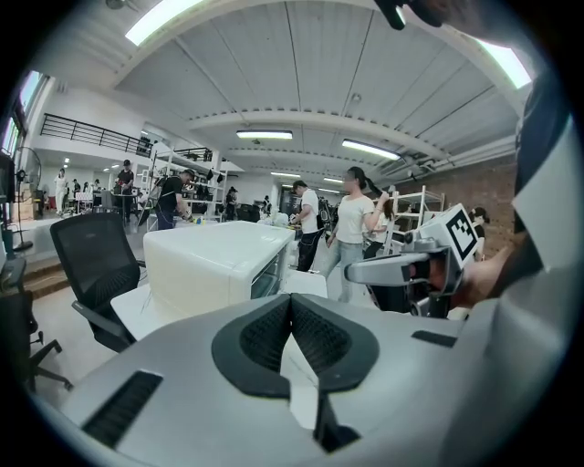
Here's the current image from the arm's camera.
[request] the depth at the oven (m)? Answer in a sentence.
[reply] I'd estimate 0.17 metres.
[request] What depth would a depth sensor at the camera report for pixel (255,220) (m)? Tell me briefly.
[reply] Around 3.11 metres.
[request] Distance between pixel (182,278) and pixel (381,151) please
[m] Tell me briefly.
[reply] About 3.13 metres, straight-line.
